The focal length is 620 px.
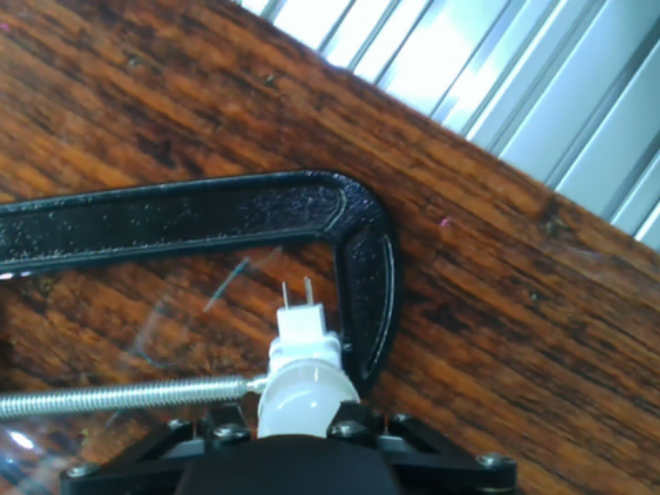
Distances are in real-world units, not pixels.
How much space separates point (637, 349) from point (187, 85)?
0.32 m

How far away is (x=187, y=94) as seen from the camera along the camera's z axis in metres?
0.38

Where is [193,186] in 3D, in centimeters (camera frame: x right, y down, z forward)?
(-8.2, -3.7, 36.7)

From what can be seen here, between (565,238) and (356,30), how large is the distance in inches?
7.08

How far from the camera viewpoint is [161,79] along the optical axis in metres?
0.38

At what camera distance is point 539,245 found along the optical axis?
1.271 ft

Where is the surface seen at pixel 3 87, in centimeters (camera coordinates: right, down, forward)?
(-20.0, -9.8, 37.3)

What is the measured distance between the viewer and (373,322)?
0.37 meters

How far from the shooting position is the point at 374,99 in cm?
38.0

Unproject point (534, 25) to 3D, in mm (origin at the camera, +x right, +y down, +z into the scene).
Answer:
(123, -134, 382)

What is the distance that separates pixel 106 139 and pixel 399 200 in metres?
0.18

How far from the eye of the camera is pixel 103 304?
381 millimetres

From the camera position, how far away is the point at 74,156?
0.38 m

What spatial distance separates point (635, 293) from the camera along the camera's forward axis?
39.1 centimetres

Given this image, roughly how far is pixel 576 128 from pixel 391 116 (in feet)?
0.37

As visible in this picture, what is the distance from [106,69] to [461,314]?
10.42 inches

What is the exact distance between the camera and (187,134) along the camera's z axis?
1.238 feet

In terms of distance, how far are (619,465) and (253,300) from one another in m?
0.25
